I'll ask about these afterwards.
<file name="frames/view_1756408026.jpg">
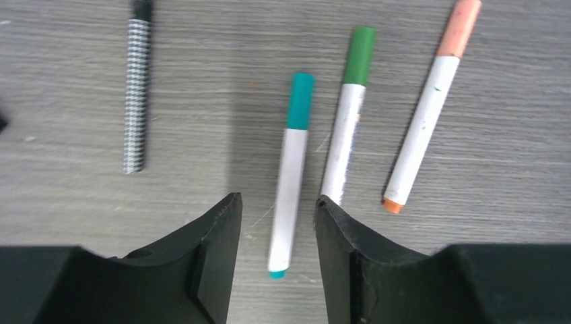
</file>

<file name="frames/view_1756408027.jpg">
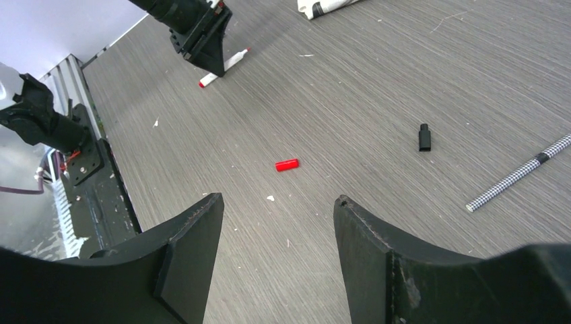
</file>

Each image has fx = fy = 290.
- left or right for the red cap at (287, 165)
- Right.
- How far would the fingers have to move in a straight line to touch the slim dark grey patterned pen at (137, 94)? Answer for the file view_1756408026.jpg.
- 9.6 cm.
